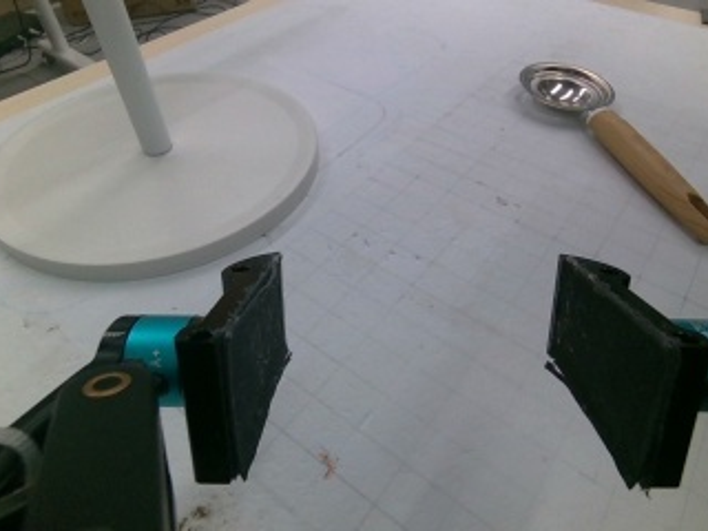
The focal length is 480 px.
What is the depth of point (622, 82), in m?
0.404
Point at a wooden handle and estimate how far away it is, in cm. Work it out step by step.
Pixel: (649, 169)
Opposite edges: (645, 189), (670, 164)
Size in the image = sqrt((670 - 645)**2 + (189 - 164)**2) = 35 px
Actual size ~ 2.0 cm
Depth = focal length * actual size / size in the image = 480 * 2.0 / 35 = 27.4 cm
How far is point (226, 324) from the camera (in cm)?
7.5
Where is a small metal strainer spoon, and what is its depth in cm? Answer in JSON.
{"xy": [565, 87], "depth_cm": 37.9}
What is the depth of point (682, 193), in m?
0.280
